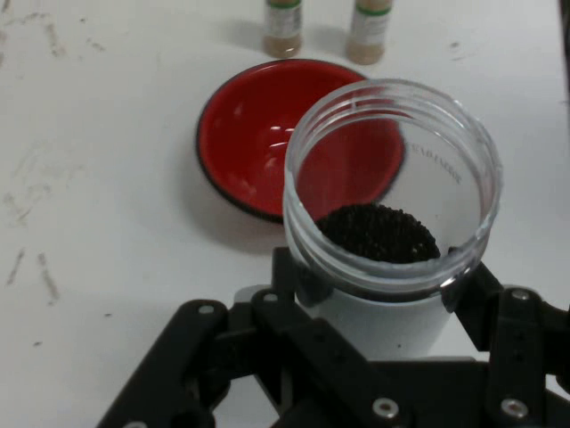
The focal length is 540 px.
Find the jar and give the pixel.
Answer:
[391,209]

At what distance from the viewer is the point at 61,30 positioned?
529 millimetres

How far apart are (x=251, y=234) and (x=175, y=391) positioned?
30.9 cm

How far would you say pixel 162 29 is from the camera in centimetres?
53.2

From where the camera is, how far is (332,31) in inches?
21.07

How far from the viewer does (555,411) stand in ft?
0.330

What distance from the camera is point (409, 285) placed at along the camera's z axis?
15.3 cm

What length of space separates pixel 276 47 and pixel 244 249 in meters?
0.208

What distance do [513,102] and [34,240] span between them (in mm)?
419

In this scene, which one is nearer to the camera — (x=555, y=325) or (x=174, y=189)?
(x=555, y=325)

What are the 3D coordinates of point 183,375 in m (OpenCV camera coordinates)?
(-0.022, 0.034, 0.114)

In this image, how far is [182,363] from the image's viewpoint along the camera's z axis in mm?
117

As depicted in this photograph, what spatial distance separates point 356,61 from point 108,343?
1.082 feet

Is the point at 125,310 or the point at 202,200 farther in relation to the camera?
the point at 202,200

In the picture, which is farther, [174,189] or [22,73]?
[22,73]

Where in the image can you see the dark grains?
(378,234)

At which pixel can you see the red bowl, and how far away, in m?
[258, 135], 0.444 m

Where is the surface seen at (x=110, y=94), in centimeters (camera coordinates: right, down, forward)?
(-15.7, -10.7, 48.7)

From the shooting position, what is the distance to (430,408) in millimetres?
103

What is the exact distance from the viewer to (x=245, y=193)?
0.414m
